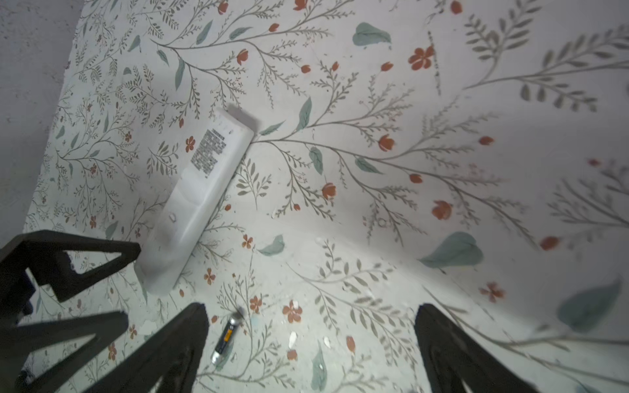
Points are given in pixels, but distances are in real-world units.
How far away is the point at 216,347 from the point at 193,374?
0.419 ft

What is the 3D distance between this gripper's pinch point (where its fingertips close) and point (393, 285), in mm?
77

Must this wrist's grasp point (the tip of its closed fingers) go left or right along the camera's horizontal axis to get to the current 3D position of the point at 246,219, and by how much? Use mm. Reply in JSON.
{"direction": "left", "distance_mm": 61}

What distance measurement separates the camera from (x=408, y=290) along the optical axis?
0.143m

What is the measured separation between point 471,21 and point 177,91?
0.296 meters

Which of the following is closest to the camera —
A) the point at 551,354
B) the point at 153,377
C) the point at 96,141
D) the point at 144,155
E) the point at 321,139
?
the point at 153,377

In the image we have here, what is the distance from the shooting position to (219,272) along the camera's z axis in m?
0.210

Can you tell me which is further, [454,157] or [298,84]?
[298,84]

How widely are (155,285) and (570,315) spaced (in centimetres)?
30.9

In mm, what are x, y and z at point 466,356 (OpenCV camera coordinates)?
(46, 47, 66)

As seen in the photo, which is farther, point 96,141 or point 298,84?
point 96,141

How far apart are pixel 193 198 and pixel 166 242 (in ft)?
0.167

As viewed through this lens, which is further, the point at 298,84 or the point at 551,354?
the point at 298,84

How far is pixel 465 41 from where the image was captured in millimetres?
145

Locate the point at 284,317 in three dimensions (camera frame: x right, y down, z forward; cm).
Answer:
(-2.2, 9.4, 17.6)

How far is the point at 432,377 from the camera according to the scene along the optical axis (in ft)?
0.273

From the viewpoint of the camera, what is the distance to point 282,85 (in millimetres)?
204

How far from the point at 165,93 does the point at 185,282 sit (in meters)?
0.217

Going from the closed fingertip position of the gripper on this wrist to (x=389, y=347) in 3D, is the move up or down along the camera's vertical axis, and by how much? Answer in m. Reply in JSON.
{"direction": "down", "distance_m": 0.045}

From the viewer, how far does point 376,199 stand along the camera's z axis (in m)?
0.157

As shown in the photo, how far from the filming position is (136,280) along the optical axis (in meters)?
0.259

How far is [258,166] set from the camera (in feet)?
0.674

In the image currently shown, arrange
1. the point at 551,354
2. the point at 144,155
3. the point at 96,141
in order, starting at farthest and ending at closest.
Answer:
1. the point at 96,141
2. the point at 144,155
3. the point at 551,354

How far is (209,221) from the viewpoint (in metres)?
0.223

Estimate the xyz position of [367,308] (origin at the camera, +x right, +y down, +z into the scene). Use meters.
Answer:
(0.038, 0.076, 0.152)

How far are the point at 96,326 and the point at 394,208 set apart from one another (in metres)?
0.212

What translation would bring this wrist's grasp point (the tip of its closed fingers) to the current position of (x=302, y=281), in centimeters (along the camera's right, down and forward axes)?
(-0.7, 1.6, 7.9)
